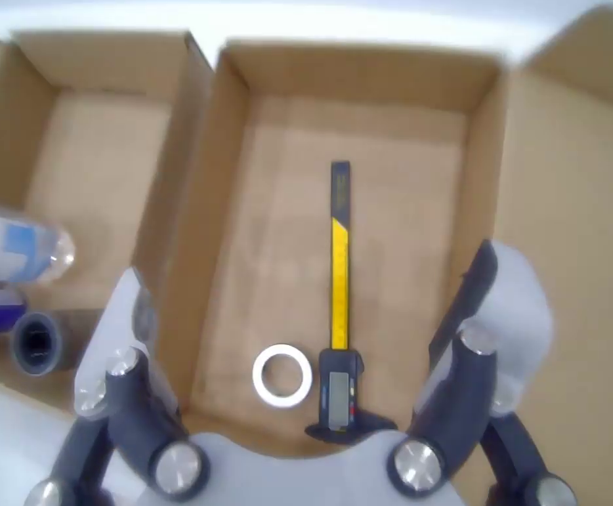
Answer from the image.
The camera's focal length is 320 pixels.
Operator: How far away from the viewer does the caliper seen at 340,287 sit (inches)? Return JSON.
Robot: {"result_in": 10.4}
Operator: How far away from the viewer does the point at 175,110 sit (inches)? Return JSON.
Robot: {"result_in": 9.8}
Operator: How far away from the viewer does the point at 258,366 sit (inches)? Return JSON.
Robot: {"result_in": 10.2}
Operator: How far away from the viewer does the point at 14,109 sit (inches)? Return JSON.
Robot: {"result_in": 12.4}
Operator: How far away from the viewer does the point at 276,203 sit (inches)? Return JSON.
Robot: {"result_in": 11.4}
Operator: How far away from the viewer does the point at 296,103 sit (inches)? Return JSON.
Robot: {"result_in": 11.7}
